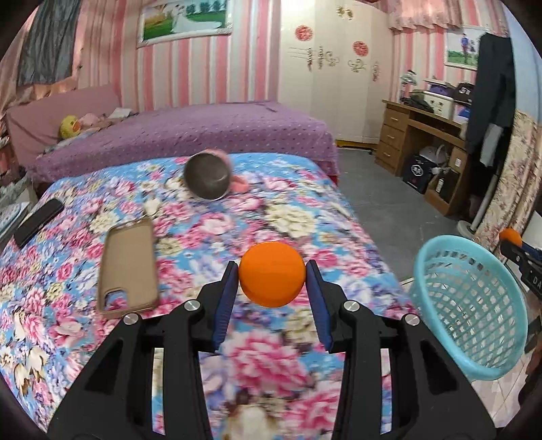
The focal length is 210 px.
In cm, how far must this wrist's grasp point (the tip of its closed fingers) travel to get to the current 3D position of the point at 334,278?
9.5

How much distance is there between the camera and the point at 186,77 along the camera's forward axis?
2.18 m

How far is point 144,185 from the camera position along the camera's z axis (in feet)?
1.12

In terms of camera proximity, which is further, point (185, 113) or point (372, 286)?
point (185, 113)

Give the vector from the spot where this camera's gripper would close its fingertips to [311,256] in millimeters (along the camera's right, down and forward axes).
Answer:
(45, 10, 98)

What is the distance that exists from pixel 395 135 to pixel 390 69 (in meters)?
1.24

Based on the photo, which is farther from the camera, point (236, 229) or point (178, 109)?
point (178, 109)

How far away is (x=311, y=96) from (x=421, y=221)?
1776 mm

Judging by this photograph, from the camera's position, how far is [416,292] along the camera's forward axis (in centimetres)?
17.7

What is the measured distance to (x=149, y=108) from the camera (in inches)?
89.87

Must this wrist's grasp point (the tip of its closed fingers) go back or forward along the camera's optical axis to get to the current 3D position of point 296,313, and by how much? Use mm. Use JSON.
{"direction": "forward", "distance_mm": 33}

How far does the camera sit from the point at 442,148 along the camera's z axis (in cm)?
131.4

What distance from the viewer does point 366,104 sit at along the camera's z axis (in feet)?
7.27

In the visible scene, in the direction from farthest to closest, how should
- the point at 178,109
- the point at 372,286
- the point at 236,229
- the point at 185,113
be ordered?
the point at 178,109, the point at 185,113, the point at 236,229, the point at 372,286

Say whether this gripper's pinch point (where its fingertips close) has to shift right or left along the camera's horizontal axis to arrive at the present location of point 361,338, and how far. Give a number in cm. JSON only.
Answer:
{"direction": "right", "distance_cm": 3.0}

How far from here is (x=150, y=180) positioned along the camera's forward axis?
358 mm

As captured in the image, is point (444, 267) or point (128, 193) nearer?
point (444, 267)

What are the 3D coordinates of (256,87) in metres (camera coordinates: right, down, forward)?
(-0.195, -1.730, 2.460)

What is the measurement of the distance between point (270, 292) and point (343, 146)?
2.74 metres

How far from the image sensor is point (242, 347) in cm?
14.0

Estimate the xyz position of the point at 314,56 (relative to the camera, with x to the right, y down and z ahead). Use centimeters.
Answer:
(49.7, -179.6, 181.7)

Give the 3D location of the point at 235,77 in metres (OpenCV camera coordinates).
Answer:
(-0.472, -1.842, 2.327)

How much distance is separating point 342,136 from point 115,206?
104.09 inches

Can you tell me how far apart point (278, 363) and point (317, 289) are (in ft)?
0.29

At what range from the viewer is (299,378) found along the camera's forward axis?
0.395 ft

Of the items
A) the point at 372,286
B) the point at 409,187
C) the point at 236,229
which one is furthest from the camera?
the point at 409,187

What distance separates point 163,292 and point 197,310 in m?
0.13
